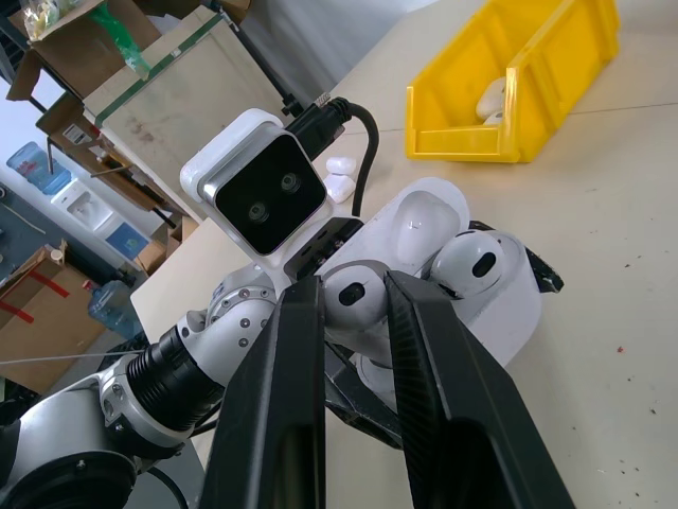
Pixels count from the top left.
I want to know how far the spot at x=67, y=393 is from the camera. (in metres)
0.26 m
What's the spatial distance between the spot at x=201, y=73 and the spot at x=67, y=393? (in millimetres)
999 mm
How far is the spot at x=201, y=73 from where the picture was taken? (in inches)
42 in
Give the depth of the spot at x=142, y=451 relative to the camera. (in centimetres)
25 cm
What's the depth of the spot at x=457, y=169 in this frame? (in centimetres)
39 cm
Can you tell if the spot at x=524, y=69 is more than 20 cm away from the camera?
Yes
